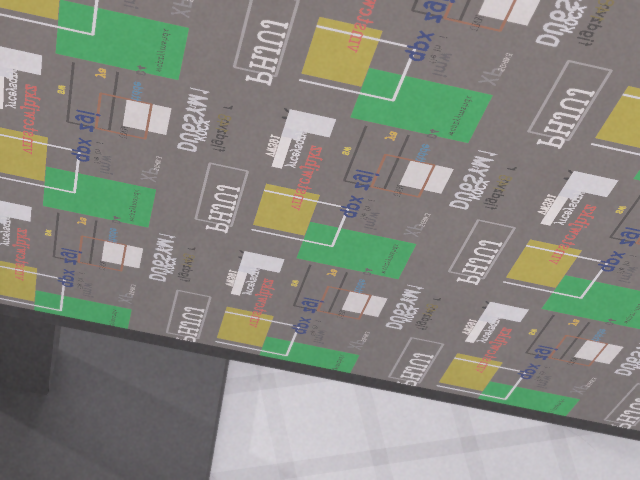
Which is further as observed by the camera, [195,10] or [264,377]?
[264,377]

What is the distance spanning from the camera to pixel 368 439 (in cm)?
76.9

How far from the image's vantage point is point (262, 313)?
0.618 metres

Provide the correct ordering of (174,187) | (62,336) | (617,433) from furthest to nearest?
(62,336) → (617,433) → (174,187)

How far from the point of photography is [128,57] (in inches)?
19.01

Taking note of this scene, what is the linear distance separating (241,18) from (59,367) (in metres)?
0.328

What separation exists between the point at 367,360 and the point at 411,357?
0.063 ft

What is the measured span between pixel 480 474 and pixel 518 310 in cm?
20.2

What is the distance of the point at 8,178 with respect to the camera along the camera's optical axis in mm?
553

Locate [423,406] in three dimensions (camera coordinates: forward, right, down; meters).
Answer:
(0.784, 0.052, 0.084)

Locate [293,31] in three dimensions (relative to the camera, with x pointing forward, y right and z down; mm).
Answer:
(462, -8, -62)

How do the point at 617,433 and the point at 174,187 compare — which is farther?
the point at 617,433

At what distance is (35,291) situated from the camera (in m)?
0.625

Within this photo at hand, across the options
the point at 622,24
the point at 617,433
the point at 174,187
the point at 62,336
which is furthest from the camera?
the point at 62,336

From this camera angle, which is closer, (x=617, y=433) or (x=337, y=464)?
(x=617, y=433)

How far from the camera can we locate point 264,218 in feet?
1.822

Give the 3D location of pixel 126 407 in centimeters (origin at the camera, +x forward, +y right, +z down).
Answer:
(74.1, -9.2, 8.0)

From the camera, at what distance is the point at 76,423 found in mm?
733

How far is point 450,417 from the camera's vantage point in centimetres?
78.4

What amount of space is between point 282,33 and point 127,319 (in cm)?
20.8

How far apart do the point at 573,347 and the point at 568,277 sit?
5.4cm

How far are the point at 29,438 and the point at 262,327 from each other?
0.521 ft

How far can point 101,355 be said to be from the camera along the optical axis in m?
0.752
